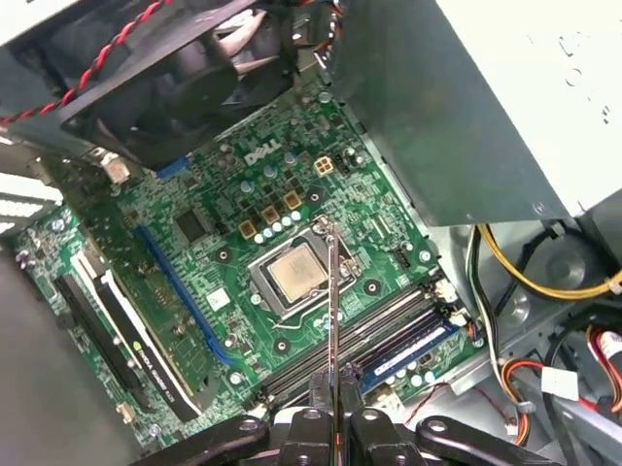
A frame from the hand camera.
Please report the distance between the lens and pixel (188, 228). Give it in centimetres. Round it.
It's about 27 cm away.
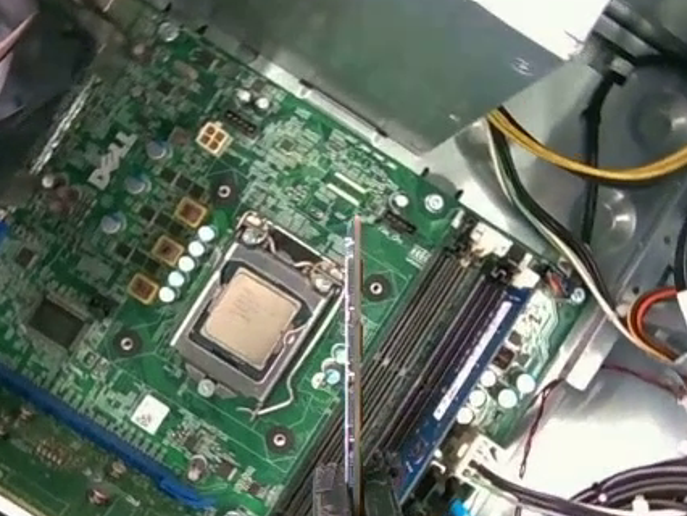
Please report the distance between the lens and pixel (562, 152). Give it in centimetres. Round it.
It's about 29 cm away.
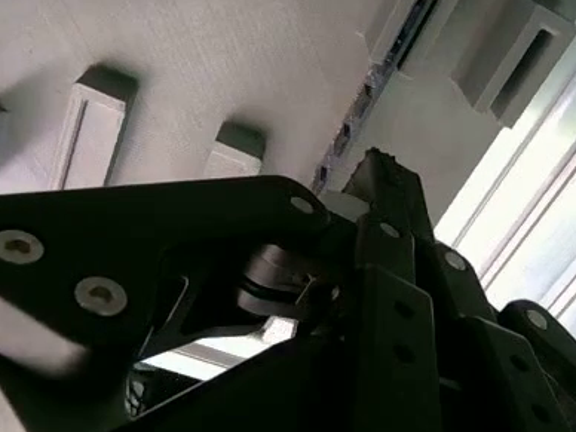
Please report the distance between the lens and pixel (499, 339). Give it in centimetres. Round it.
It's about 10 cm away.
